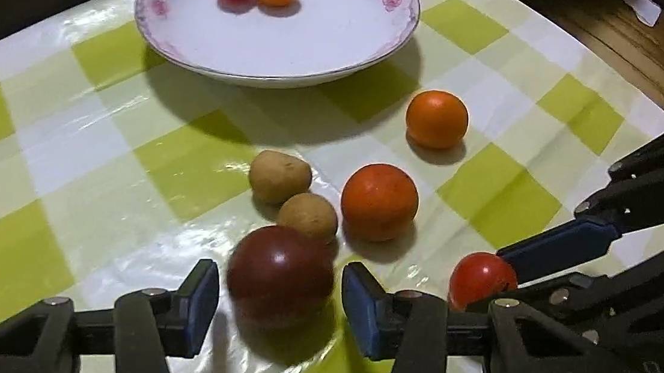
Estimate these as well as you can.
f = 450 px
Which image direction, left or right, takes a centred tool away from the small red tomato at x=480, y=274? left
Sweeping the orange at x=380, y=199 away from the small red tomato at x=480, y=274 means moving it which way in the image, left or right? left
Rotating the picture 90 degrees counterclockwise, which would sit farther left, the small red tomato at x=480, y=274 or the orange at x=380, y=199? the orange
